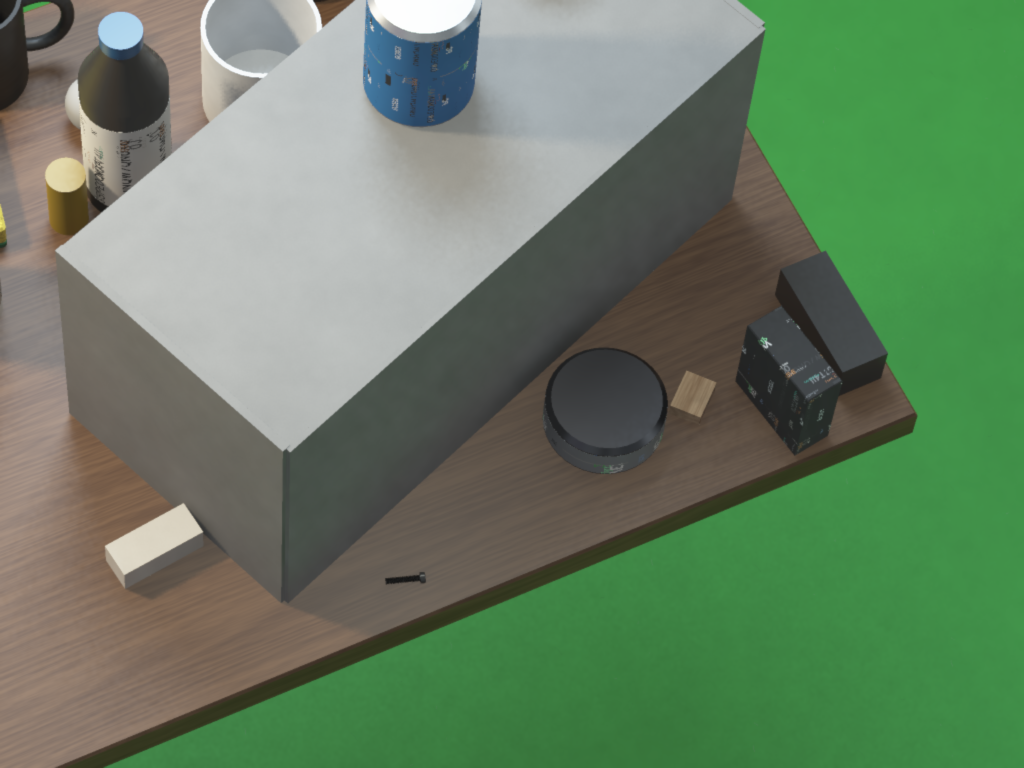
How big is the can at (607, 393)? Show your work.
Actual size ≈ 8.9 cm
Endpoints: (597, 472), (613, 348)
Size in pixels = √((613 − 597)² + (472 − 348)²) = 125 px
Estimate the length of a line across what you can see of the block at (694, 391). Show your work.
Actual size ≈ 3.3 cm
Endpoints: (683, 418), (701, 377)
Size in pixels = √((701 − 683)² + (418 − 377)²) = 45 px
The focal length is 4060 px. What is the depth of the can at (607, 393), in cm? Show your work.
Depth = focal length × actual size / size in pixels = 4060 × 8.9 / 125 = 289.1 cm
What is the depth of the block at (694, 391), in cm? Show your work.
Depth = focal length × actual size / size in pixels = 4060 × 3.3 / 45 = 297.7 cm
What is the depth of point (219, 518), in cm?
271.8
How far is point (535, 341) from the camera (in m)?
2.780
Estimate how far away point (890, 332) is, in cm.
387.5
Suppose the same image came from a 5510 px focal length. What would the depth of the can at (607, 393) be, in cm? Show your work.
Depth = focal length × actual size / size in pixels = 5510 × 8.9 / 125 = 392.3 cm
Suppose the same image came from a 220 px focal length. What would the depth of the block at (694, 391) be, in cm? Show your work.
Depth = focal length × actual size / size in pixels = 220 × 3.3 / 45 = 16.1 cm
